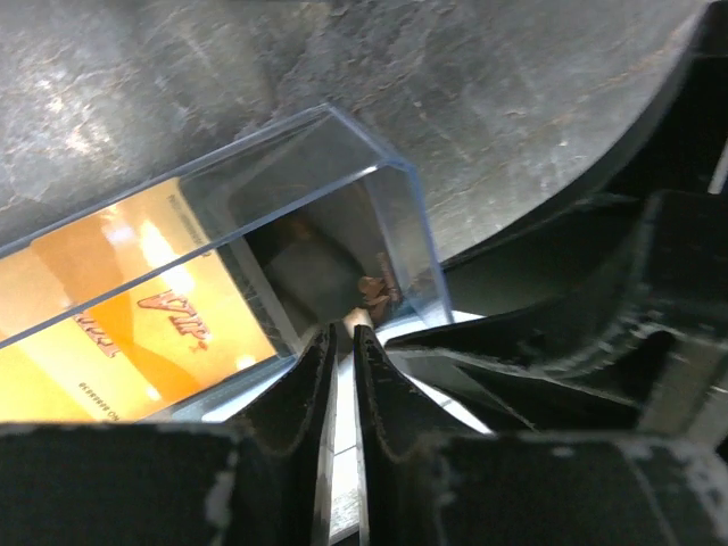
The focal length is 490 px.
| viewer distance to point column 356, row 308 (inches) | 8.2 |
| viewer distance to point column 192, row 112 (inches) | 6.1 |
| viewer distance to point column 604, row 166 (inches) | 4.7 |
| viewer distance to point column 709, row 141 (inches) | 3.8 |
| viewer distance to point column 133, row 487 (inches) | 1.2 |
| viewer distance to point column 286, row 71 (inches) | 6.2 |
